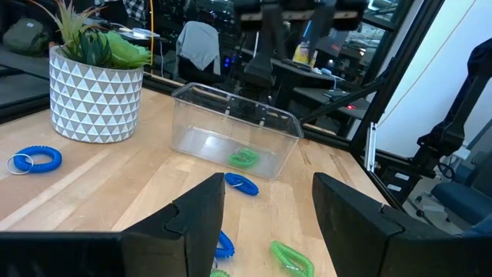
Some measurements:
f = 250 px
> Turning the photo upside down by spinning it 180 degrees, on which side would the white patterned pot at x=94, y=92 appear, right or left?
(1) left (2) right
2
> Should someone who says the potted plant appears left of the gripper in the wrist camera view be corrected?
(1) no (2) yes
1
> Reading across the image the way English is read, which one comes earlier, the blue coil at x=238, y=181 or the potted plant?
(1) the potted plant (2) the blue coil
1
> Rotate this image 180 degrees: would the blue coil then appear lower than the potted plant?
(1) yes (2) no
2
